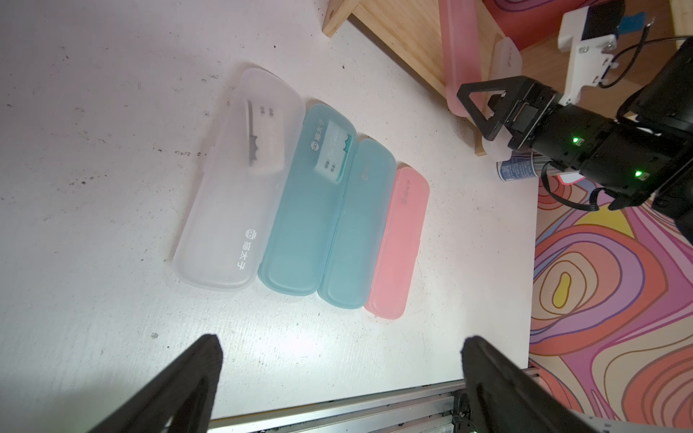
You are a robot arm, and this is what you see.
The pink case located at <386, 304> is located 27.0 centimetres from the end effector's fingertips.
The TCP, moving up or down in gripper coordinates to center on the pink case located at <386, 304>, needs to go 17.9 centimetres down.
